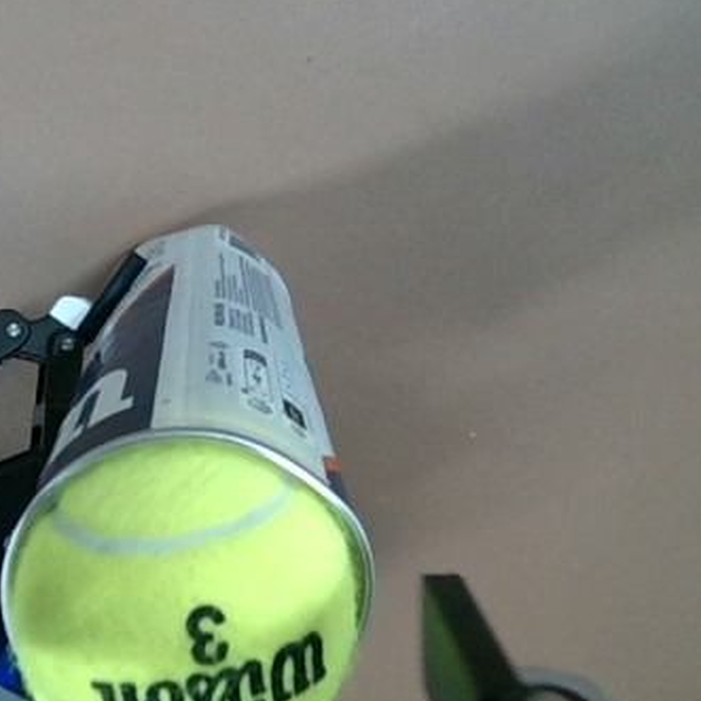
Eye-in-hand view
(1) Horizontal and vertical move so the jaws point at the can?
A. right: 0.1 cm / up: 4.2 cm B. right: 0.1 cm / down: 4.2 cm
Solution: A
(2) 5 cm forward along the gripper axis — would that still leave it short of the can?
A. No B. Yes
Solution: A
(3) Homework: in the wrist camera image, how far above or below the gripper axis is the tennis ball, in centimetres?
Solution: up: 1.1 cm
